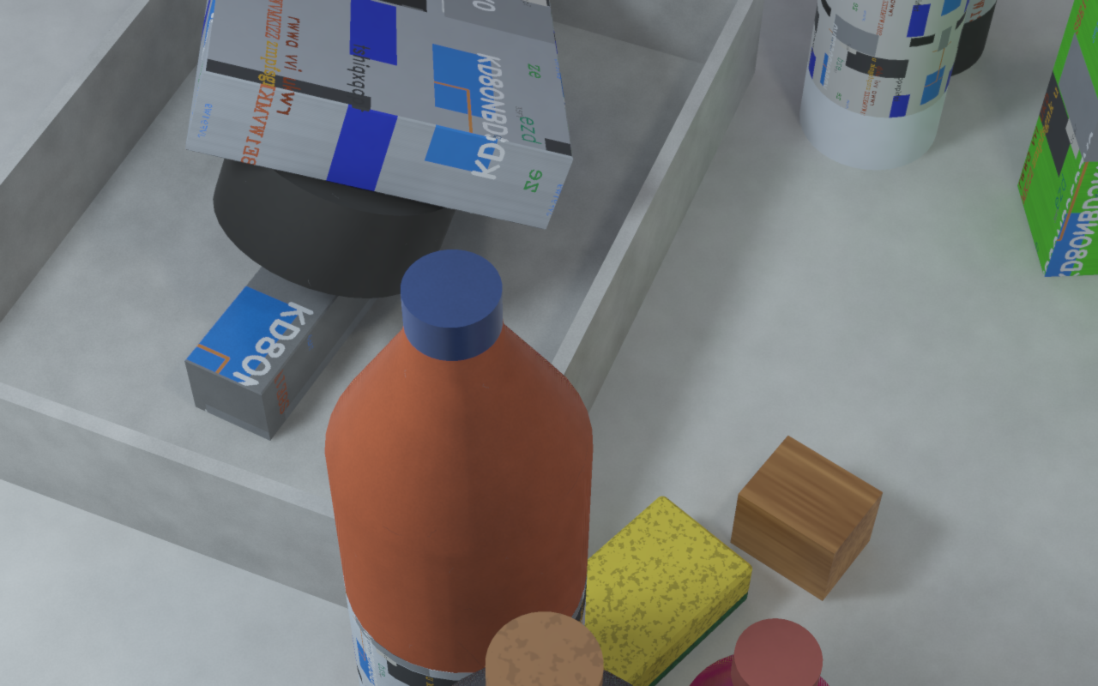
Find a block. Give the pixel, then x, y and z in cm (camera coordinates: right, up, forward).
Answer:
(805, 517), at (11.3, -7.7, 81.5)

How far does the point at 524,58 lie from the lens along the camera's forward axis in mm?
881

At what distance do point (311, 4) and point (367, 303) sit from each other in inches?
6.12

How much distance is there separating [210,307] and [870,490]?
0.34 metres

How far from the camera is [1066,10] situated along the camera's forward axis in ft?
3.55

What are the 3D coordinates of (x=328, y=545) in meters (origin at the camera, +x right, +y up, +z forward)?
(-0.095, -0.087, 0.793)

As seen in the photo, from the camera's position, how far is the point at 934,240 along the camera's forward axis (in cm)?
97.0

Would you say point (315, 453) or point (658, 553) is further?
point (315, 453)

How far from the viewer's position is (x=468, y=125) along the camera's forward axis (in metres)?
0.82

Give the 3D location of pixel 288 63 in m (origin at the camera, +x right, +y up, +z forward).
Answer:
(-0.114, 0.123, 0.811)

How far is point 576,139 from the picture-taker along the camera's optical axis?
1009 mm

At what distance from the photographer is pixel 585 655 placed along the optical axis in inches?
18.47

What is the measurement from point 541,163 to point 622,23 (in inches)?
9.74

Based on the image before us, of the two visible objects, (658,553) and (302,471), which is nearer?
(658,553)

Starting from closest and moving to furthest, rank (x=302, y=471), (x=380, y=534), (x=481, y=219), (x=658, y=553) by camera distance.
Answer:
(x=380, y=534) → (x=658, y=553) → (x=302, y=471) → (x=481, y=219)

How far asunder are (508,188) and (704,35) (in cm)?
24.5

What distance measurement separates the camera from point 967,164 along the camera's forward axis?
100.4 cm

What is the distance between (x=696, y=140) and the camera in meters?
0.94
